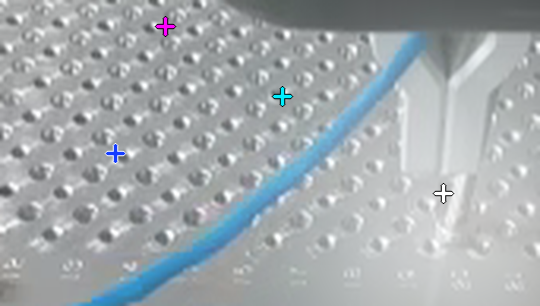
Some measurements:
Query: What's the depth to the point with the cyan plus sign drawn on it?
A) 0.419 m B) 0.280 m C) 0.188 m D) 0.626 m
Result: A
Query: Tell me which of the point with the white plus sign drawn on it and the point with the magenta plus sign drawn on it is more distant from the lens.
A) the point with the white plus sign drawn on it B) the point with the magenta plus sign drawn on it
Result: B
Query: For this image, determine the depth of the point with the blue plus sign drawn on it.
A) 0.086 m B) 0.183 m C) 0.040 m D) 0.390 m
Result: D
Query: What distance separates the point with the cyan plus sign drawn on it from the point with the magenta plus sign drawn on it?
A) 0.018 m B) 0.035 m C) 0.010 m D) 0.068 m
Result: D
